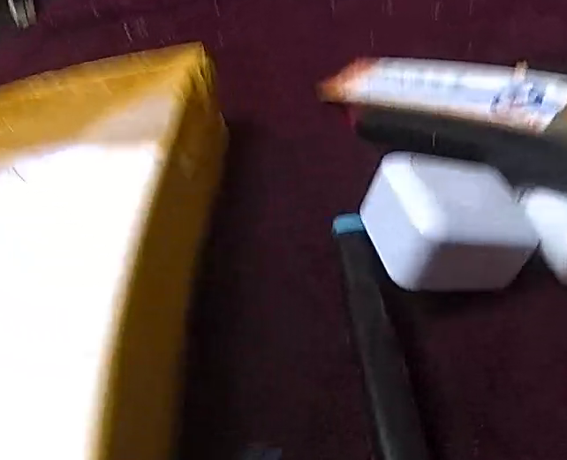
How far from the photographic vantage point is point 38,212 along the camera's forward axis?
0.238 m

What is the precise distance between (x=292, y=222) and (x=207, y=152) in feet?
0.160

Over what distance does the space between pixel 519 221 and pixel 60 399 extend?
0.533 feet

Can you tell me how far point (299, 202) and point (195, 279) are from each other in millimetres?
53

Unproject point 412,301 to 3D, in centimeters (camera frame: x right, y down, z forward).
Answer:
(4.3, 2.4, 17.5)

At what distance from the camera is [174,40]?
359mm

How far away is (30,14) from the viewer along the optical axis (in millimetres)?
1322

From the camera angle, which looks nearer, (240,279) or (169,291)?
(169,291)

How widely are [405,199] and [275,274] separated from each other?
0.060 m

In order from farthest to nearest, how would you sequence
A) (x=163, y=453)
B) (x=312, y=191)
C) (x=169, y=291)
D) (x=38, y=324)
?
(x=312, y=191)
(x=38, y=324)
(x=169, y=291)
(x=163, y=453)

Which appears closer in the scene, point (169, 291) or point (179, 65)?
point (169, 291)

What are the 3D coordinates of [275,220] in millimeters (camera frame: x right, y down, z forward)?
(-3, -4, 214)

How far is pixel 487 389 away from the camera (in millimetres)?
147

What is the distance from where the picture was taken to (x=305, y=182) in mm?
228

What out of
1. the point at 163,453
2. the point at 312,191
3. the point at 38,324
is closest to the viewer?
the point at 163,453

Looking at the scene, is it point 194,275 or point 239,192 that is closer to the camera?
point 194,275

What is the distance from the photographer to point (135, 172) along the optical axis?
24.0cm

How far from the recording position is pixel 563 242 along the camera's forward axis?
0.151 m

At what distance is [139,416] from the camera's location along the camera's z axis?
134 millimetres

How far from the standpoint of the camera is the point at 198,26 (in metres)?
0.368

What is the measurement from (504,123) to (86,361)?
16.6 centimetres

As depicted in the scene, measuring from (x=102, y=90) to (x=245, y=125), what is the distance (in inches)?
2.94

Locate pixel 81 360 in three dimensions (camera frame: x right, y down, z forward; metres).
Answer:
(-0.072, 0.042, 0.177)
